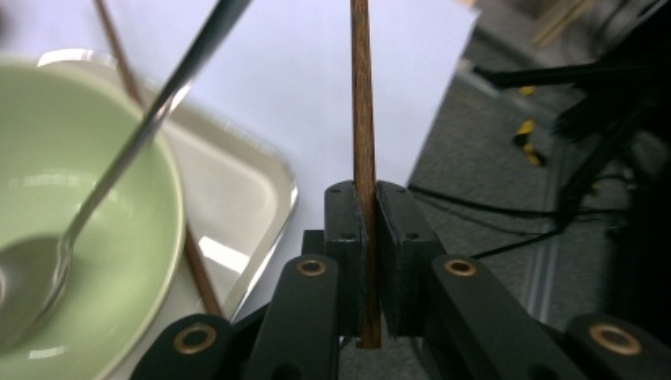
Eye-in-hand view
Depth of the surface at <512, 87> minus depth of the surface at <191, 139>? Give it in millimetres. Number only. 954
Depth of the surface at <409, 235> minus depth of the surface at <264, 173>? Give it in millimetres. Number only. -114
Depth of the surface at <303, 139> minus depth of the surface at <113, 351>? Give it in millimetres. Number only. 109
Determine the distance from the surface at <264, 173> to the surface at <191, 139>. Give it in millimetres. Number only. 45
